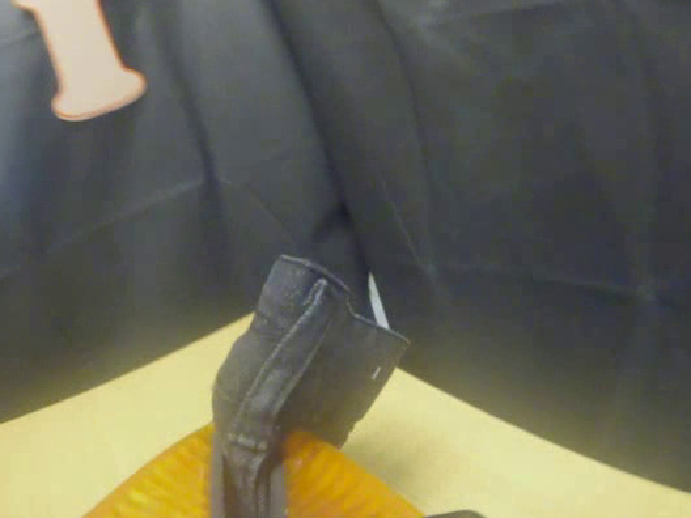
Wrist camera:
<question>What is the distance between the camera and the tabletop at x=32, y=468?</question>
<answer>The distance between the lens and the tabletop at x=32, y=468 is 32.8cm.</answer>
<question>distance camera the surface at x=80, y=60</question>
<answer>From the lens, the surface at x=80, y=60 is about 47.8cm away.</answer>
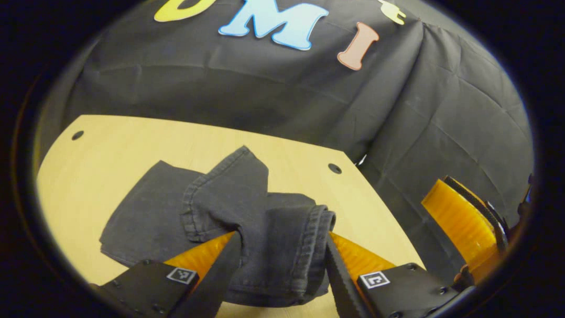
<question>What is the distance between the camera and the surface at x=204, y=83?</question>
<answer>The distance between the lens and the surface at x=204, y=83 is 55.1cm.</answer>
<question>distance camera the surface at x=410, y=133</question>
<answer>From the lens, the surface at x=410, y=133 is about 57.2cm away.</answer>
